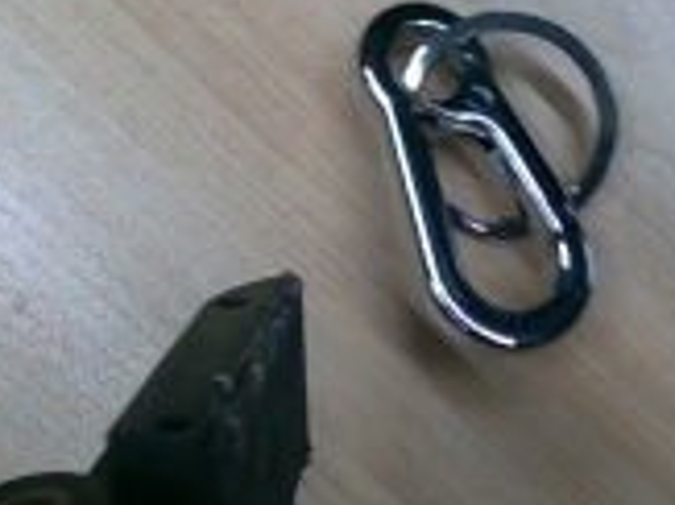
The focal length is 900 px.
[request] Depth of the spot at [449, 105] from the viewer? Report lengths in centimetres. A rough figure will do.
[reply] 12
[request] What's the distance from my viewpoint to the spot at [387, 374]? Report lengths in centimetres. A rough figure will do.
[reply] 12
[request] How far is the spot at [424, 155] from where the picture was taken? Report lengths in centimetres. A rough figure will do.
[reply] 12
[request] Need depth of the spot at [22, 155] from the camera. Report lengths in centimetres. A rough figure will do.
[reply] 13
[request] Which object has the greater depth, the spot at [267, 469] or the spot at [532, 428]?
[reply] spot at [532, 428]
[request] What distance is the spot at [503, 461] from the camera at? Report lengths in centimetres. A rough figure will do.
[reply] 12
